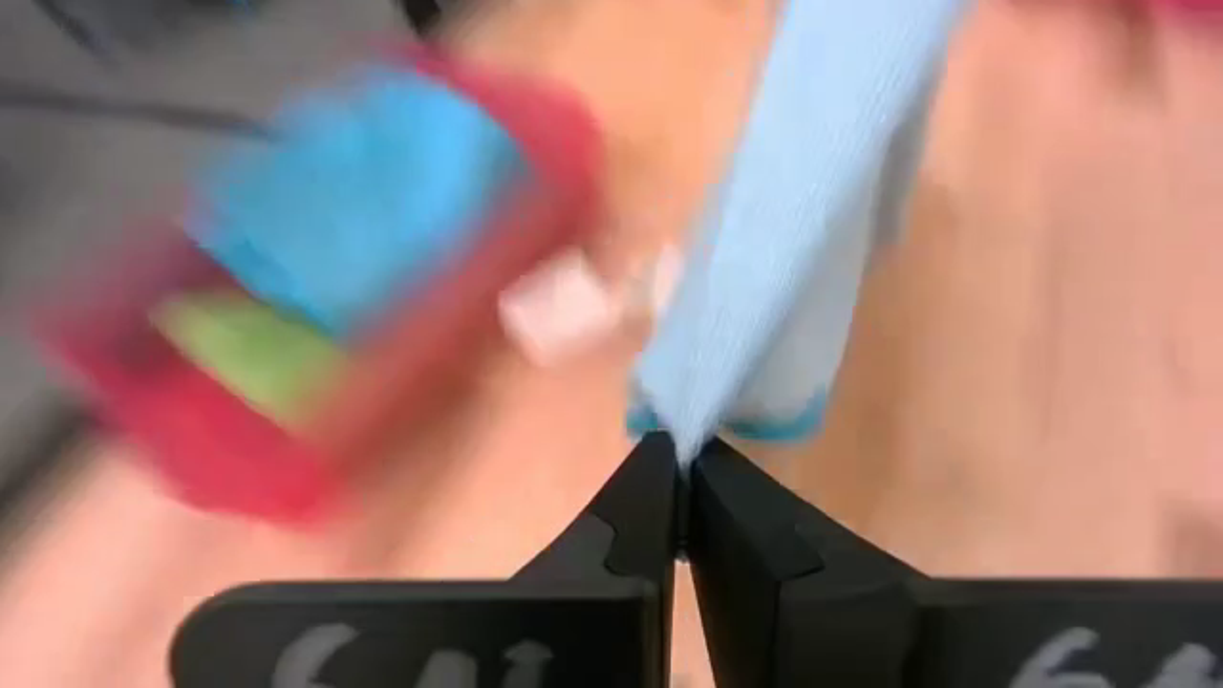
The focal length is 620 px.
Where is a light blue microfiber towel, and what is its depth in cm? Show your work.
Location: (341, 209)
Endpoints: (242, 285), (471, 103)
Apparent size = √((471 − 242)² + (285 − 103)²) = 293 px
Physical size ≈ 16.4 cm
Depth = focal length × physical size ÷ apparent size = 620 × 16.4 ÷ 293 = 34.7 cm
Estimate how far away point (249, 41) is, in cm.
250.1
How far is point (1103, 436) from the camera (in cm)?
23.3
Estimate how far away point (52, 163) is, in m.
2.285
